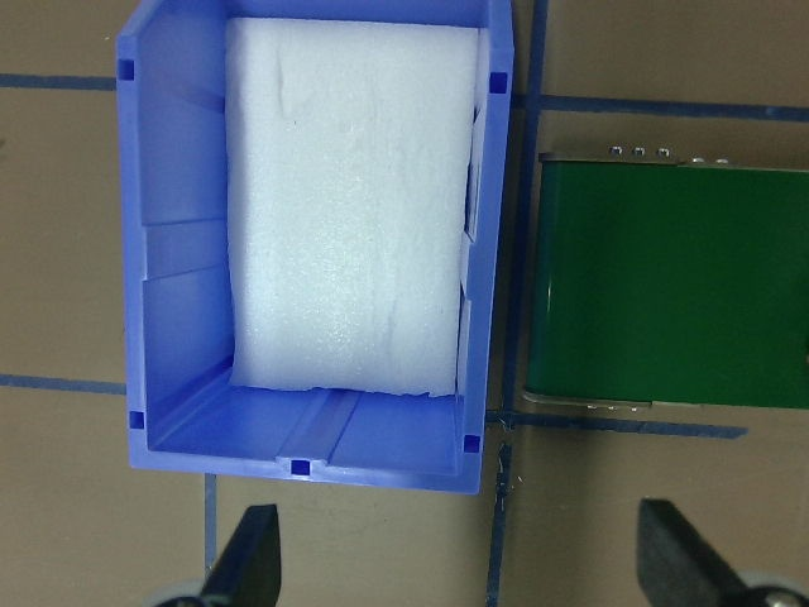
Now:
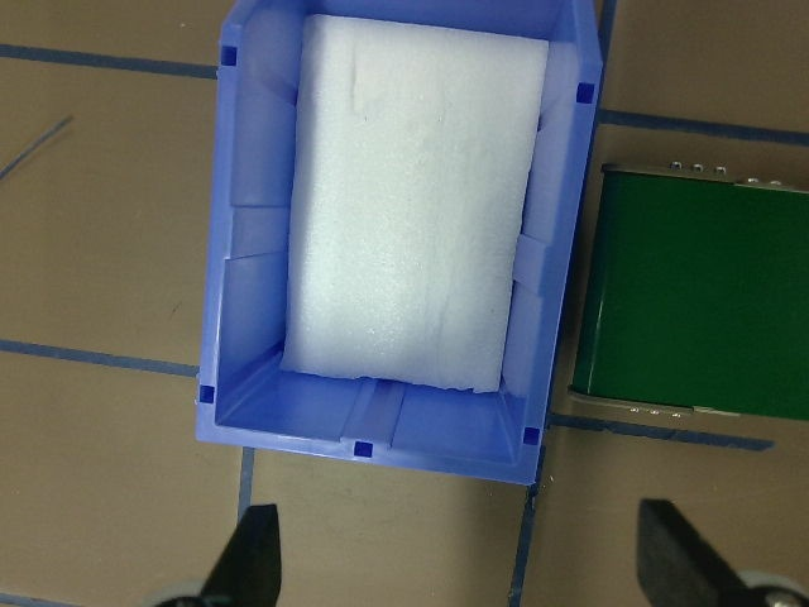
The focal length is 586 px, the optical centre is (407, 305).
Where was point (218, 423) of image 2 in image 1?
[151, 448]
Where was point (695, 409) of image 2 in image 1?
[654, 402]
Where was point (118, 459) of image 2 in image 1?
[80, 484]
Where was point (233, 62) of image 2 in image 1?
[131, 76]
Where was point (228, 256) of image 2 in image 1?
[145, 277]
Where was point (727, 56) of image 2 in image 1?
[670, 30]
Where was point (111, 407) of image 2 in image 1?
[69, 433]
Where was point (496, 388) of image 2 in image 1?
[452, 391]
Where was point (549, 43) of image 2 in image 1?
[478, 31]
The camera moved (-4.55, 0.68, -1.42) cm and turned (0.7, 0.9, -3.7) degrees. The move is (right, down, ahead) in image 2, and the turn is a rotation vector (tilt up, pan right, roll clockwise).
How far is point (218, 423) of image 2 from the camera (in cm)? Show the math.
In image 1: (151, 448)
Lens distortion: small
Corrected for the turn = (151, 448) rotated by (-0.7, -0.9, 3.7) degrees = (130, 439)
Disparity in x = 130 - 218 = -88 px
Pixels from centre = 130 - 407 = -277 px
Depth = (focal length * move right - pixels from centre * move ahead) / disparity = (586 * (-4.55) - (-277) * (-1.42)) / (-88) = (-2666.3 - 393.34) / (-88) = -3059.64 / (-88) = 34.8 cm
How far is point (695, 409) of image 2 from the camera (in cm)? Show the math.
In image 1: (654, 402)
Lens distortion: small
Corrected for the turn = (654, 402) rotated by (-0.7, -0.9, 3.7) degrees = (637, 424)
Disparity in x = 637 - 695 = -58 px
Pixels from centre = 637 - 407 = 230 px
Depth = (focal length * move right - pixels from centre * move ahead) / disparity = (586 * (-4.55) - 230 * (-1.42)) / (-58) = (-2666.3 - (-326.6)) / (-58) = -2339.7 / (-58) = 40.3 cm
